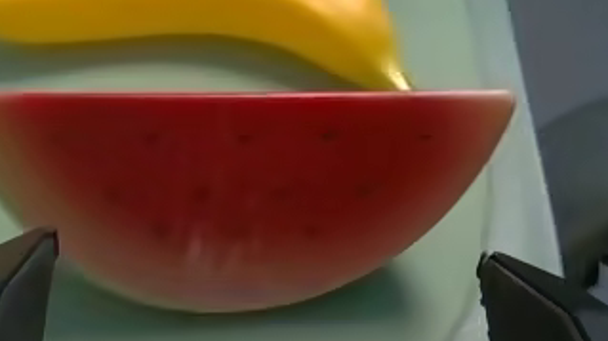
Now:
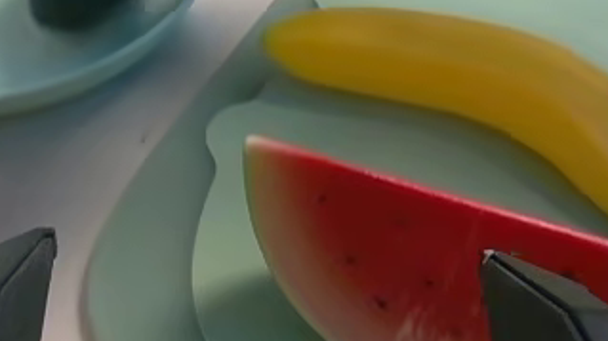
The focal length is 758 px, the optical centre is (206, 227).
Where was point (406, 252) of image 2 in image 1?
[165, 167]
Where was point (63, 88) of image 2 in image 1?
out of view
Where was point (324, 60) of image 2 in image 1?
[32, 13]
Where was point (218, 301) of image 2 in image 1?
out of view
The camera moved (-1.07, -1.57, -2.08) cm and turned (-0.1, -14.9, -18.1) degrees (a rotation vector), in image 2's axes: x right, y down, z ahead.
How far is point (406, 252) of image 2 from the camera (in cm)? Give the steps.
Same point in image 1: (165, 167)
Lens distortion: small
Corrected for the turn = (165, 167) rotated by (0.1, 14.9, 18.1) degrees = (383, 186)
Disparity in y = 186 - 252 = -66 px
Pixels from centre = 186 - 227 = -41 px
Depth = (focal length * move down - pixels from centre * move ahead) / disparity = (758 * (-1.57) - (-41) * (-2.08)) / (-66) = (-1190.06 - 85.28) / (-66) = -1275.34 / (-66) = 19.3 cm
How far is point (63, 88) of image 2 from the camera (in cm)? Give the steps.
Same point in image 1: out of view, so can't triangulate
Estimated depth ~ 28.6 cm
